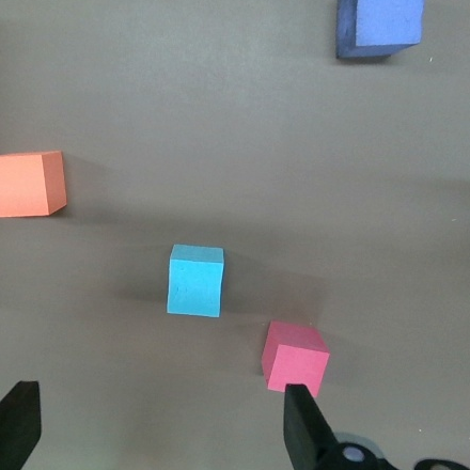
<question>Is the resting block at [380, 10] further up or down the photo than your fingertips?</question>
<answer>up</answer>
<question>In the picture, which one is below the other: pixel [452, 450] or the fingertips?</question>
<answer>pixel [452, 450]</answer>
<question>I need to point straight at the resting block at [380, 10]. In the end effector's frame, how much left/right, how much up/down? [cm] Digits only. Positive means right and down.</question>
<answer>[18, -25]</answer>
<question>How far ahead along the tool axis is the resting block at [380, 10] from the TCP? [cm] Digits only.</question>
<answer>23</answer>
